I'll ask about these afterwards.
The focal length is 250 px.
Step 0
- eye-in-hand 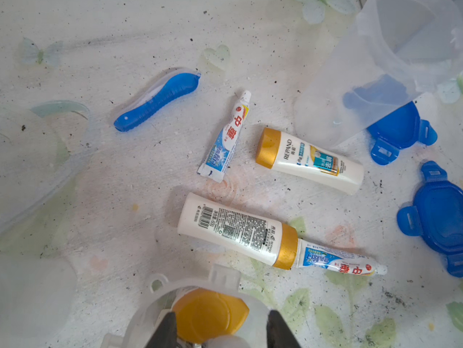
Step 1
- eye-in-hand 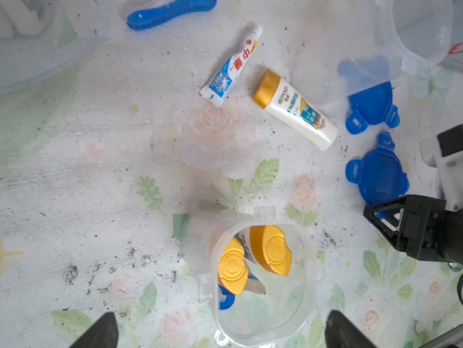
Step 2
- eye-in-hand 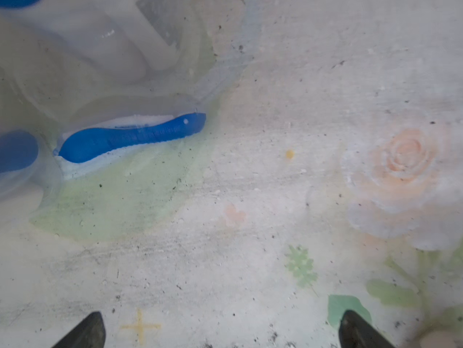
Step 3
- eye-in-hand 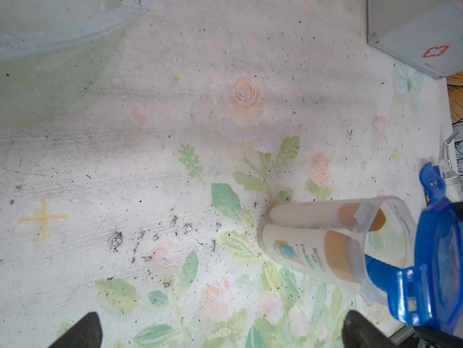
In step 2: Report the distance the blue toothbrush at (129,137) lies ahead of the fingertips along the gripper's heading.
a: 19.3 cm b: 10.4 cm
b
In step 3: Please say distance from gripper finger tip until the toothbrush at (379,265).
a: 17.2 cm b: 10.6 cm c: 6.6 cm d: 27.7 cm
a
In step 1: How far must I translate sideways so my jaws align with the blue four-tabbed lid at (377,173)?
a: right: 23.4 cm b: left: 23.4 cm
a
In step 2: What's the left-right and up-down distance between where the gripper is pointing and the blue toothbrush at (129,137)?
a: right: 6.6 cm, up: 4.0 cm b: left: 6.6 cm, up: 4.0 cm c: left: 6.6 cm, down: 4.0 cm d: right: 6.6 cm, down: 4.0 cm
b
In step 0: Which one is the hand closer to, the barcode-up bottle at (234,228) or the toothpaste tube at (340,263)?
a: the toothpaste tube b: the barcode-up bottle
b
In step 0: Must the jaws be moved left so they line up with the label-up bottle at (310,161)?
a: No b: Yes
a
